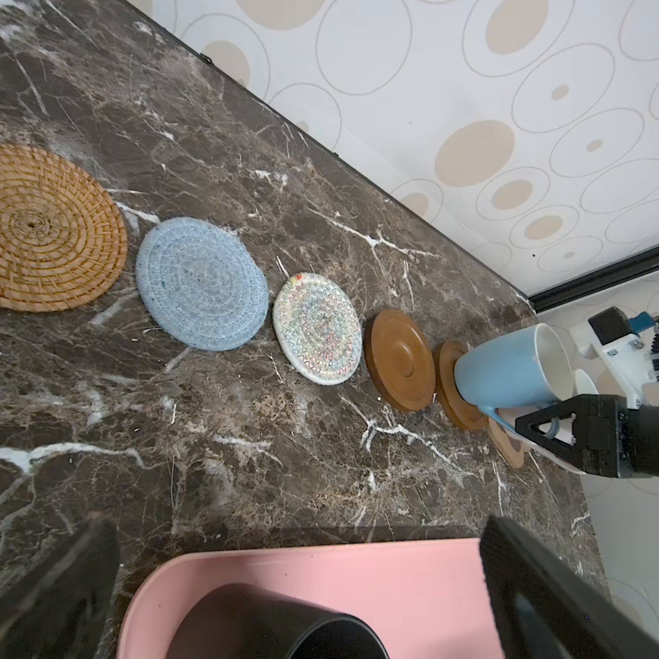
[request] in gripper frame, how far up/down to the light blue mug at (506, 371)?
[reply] down: 131mm
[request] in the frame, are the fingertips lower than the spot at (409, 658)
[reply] no
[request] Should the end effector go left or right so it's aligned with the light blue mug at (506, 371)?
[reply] right
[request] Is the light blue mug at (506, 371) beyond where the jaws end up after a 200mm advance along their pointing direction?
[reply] yes
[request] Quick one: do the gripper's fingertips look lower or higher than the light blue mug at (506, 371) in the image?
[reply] lower
